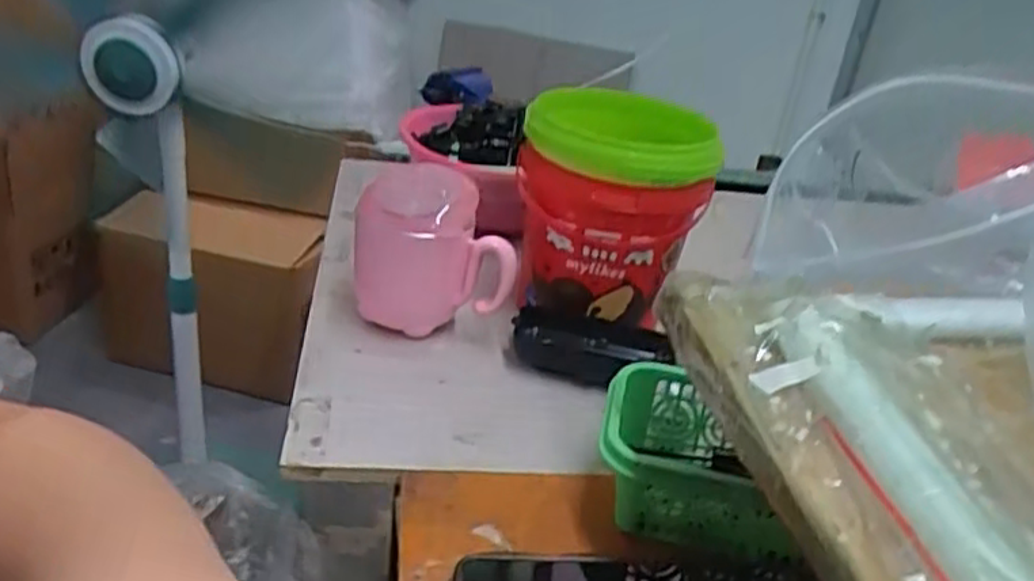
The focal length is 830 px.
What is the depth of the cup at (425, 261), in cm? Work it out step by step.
Endpoints: (422, 163), (422, 338)
Real span ≈ 11.9 cm
Span in the image = 338 - 163 = 175 px
Distance from the camera = focal length * real span / span in the image = 830 * 11.9 / 175 = 56.4 cm
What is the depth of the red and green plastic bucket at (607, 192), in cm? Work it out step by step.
Endpoints: (620, 90), (620, 323)
Real span ≈ 16.5 cm
Span in the image = 323 - 90 = 233 px
Distance from the camera = focal length * real span / span in the image = 830 * 16.5 / 233 = 58.8 cm
